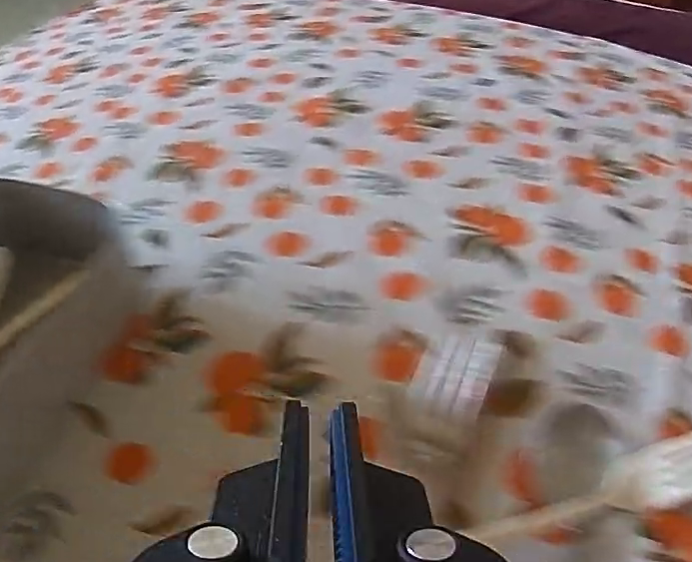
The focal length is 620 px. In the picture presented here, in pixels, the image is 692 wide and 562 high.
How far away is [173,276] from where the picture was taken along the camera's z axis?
0.33 meters

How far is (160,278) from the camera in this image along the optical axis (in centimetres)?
32.5

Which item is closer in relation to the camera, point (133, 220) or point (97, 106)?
point (133, 220)

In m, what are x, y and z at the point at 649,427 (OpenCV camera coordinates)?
(0.139, 0.067, 0.252)

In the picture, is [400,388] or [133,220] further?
[133,220]

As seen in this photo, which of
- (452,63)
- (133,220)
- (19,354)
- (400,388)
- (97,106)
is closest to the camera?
(19,354)

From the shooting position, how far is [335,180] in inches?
15.24

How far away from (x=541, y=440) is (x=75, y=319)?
208 millimetres

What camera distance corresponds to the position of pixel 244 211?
367 millimetres

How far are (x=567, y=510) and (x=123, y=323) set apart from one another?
0.728 feet

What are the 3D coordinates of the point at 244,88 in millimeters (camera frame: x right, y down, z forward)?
(-83, -159, 487)

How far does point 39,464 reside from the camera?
23.9 cm

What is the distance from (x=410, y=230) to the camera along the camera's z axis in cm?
35.1

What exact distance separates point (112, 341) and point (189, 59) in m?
0.35

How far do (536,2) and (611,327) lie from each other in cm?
87.6

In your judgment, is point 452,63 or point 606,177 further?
point 452,63

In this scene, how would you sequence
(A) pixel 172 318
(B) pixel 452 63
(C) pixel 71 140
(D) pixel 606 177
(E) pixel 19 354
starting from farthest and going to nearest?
(B) pixel 452 63 → (C) pixel 71 140 → (D) pixel 606 177 → (A) pixel 172 318 → (E) pixel 19 354

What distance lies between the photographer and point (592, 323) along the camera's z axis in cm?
29.9

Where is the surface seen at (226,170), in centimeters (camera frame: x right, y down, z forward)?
(-7.9, -7.4, 39.9)

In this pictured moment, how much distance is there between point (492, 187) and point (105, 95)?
13.31 inches

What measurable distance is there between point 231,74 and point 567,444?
41.0 cm

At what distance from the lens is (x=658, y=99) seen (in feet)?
1.60

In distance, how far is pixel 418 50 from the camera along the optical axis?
0.54 m
